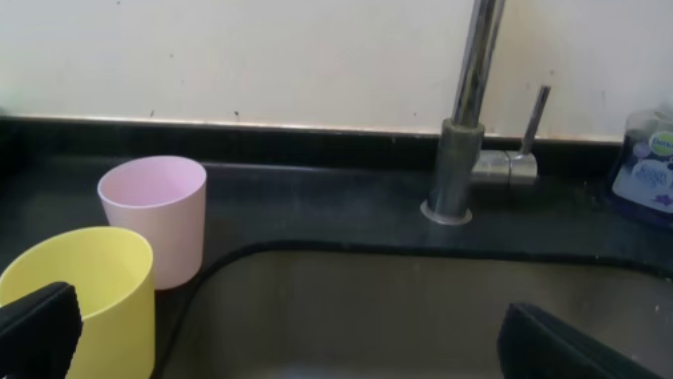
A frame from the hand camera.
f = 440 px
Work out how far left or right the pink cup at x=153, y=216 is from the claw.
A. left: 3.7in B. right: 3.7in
A
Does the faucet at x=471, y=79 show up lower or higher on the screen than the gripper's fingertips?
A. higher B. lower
A
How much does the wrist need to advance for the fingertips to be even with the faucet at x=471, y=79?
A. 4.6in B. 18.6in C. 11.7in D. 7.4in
C
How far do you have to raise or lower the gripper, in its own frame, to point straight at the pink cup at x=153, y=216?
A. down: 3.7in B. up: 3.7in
A
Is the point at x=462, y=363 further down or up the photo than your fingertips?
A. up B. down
B
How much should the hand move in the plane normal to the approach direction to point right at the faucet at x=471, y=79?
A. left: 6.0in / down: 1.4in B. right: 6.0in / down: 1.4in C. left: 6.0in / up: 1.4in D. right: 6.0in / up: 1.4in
B
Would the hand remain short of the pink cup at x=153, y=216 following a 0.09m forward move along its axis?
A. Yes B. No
A
